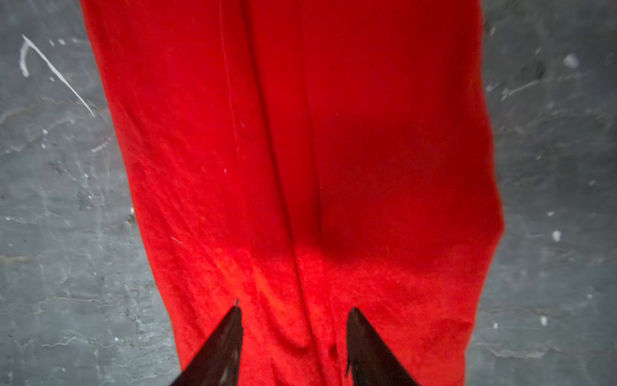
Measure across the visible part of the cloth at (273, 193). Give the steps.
True span ≈ 25.4 cm
Opposite edges: (131, 193), (498, 193)
Span in the image = 498 - 131 = 367 px
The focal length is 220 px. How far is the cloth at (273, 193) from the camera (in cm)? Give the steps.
Depth = focal length × true span / span in the image = 220 × 25.4 / 367 = 15.2 cm
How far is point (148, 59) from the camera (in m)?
0.146
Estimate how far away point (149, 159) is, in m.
0.152
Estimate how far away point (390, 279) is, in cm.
15.1
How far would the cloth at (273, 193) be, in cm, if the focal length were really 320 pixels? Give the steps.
Depth = focal length × true span / span in the image = 320 × 25.4 / 367 = 22.1 cm
